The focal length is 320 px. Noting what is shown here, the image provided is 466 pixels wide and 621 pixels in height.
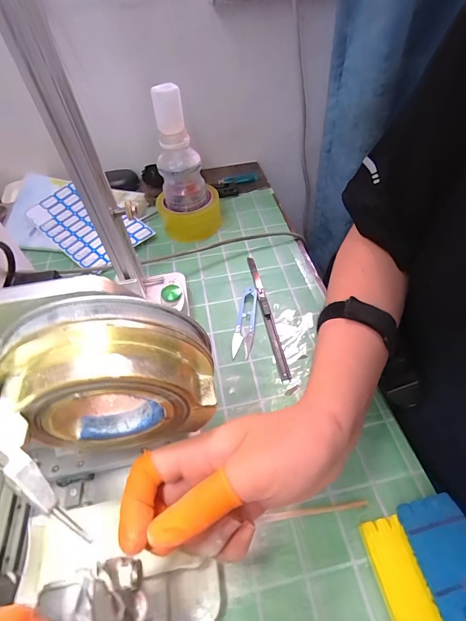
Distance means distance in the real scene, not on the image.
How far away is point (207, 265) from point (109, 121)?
362 millimetres

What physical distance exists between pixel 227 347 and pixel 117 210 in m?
0.19

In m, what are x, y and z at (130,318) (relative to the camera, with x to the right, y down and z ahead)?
(-0.051, 0.004, 0.164)

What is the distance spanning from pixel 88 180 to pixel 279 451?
280 mm

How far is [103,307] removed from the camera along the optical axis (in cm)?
16.8

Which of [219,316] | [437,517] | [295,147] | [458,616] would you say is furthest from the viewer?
[295,147]

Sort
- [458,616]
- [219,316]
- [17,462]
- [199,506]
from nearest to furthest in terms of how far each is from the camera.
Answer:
[17,462], [199,506], [458,616], [219,316]

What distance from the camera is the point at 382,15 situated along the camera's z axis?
423mm

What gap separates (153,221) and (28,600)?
46.9 cm

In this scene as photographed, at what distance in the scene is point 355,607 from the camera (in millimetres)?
240

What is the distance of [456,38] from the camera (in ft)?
0.72

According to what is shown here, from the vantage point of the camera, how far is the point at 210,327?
1.326 ft

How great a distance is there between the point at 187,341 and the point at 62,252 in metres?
0.42

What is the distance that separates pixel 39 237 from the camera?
52.6 centimetres

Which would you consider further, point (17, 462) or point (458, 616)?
point (458, 616)

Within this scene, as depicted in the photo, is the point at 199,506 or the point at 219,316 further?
the point at 219,316

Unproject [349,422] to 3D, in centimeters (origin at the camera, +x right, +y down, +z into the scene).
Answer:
(7.8, 7.5, 21.6)

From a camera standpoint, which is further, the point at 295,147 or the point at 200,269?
the point at 295,147

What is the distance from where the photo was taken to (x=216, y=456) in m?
0.20

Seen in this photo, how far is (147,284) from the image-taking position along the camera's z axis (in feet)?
1.40

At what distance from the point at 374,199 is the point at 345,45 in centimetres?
34.0

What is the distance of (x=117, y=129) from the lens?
0.61 metres

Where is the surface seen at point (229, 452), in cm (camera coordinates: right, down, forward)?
(-0.1, 8.3, 19.3)
